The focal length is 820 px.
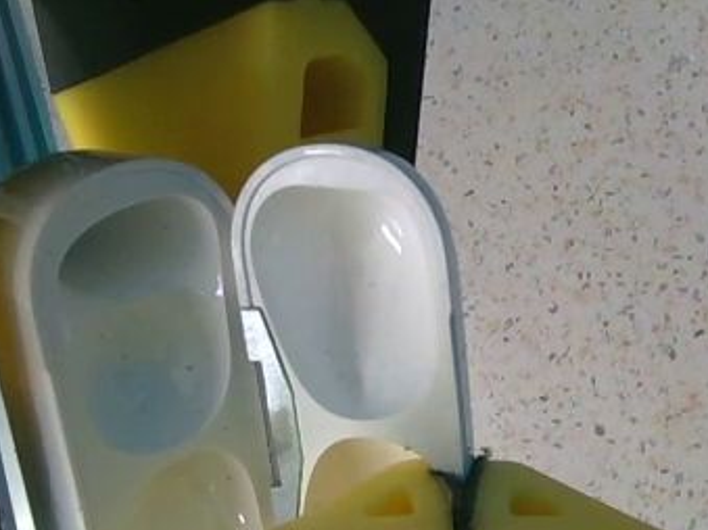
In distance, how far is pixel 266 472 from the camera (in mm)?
98

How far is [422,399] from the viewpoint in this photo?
0.082 m

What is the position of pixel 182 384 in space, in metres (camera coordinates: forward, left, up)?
(0.092, 0.018, -0.013)

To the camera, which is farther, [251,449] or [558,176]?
[558,176]

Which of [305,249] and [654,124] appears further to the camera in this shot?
[654,124]

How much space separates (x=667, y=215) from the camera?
0.284m

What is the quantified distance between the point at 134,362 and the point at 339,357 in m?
0.021

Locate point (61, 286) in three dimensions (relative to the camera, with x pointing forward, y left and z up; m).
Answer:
(0.084, 0.028, -0.002)

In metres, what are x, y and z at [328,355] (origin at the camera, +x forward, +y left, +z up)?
(0.086, 0.002, -0.009)

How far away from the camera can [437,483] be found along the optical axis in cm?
8.4

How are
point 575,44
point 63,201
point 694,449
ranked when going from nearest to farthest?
point 63,201 → point 694,449 → point 575,44

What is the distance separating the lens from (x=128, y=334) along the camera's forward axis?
0.089m

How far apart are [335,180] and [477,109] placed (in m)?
0.264

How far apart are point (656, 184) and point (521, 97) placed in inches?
2.64

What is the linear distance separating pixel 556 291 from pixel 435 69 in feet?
0.364

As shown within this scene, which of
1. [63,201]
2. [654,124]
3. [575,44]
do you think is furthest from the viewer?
[575,44]

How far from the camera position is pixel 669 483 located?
26.8 cm

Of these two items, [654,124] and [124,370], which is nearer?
[124,370]

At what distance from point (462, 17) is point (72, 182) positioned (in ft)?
0.943

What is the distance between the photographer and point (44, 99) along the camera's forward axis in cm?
46.8

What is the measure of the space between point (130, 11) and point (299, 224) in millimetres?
44

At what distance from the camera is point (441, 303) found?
7.8 cm

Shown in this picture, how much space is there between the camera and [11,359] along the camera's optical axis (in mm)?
86
